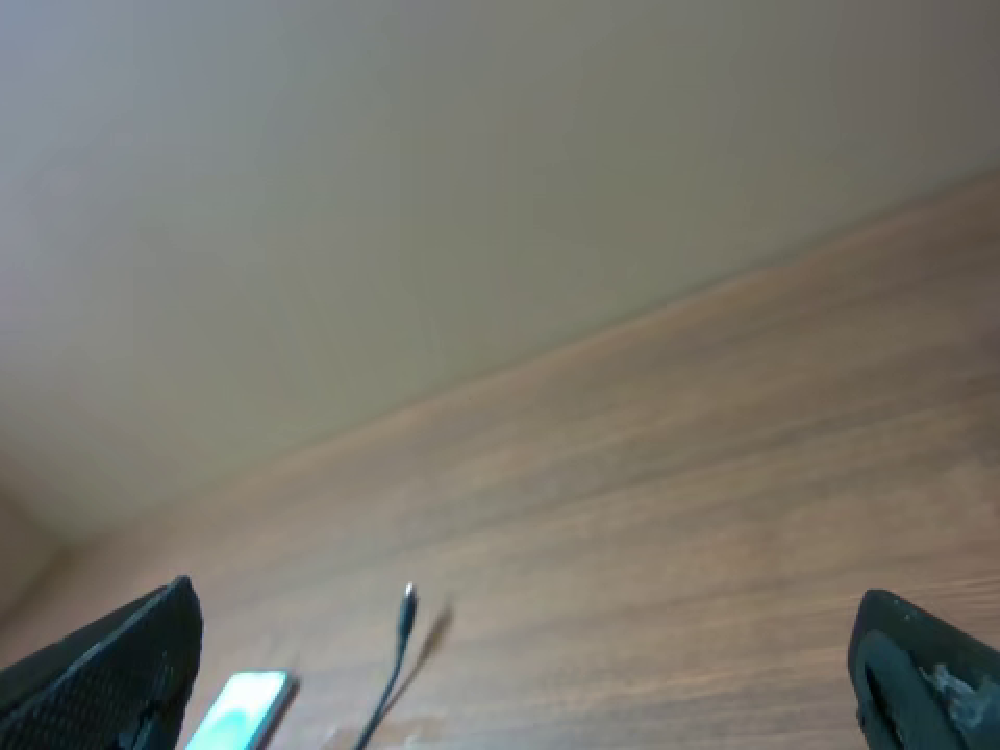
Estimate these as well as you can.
the phone position wrt fingertips: 189 mm to the left, 322 mm down and 251 mm forward
